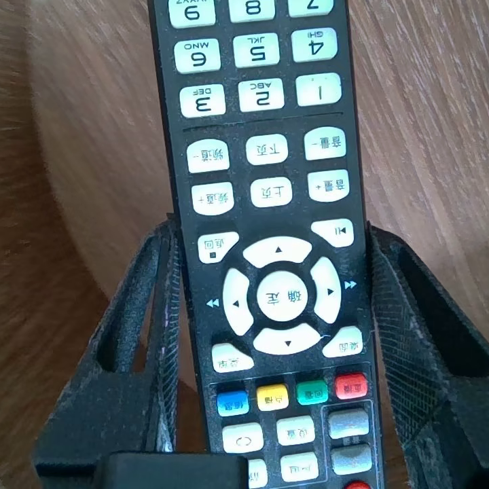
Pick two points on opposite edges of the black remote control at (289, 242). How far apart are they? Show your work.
True size ≈ 4.5 cm
Edge pixels: (184, 251), (365, 236)
Apparent size = √((365 - 184)² + (251 - 236)²) = 182 px
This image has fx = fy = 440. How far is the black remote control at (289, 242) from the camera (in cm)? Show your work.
Depth = focal length × true size / apparent size = 440 × 4.5 / 182 = 10.9 cm
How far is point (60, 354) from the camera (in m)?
0.159
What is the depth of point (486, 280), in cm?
19.2
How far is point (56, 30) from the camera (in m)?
0.169
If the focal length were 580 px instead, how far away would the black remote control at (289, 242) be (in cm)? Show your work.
Depth = focal length × true size / apparent size = 580 × 4.5 / 182 = 14.3 cm
